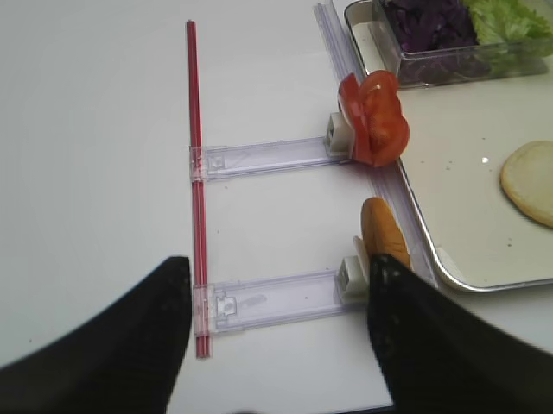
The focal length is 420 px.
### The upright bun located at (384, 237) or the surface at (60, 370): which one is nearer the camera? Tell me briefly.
Pretty sure it's the surface at (60, 370).

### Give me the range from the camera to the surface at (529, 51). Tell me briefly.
About 43.7 cm.

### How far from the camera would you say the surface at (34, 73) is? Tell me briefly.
It's 47.8 cm away.

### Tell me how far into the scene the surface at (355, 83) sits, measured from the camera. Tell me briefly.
37.9 cm or so.

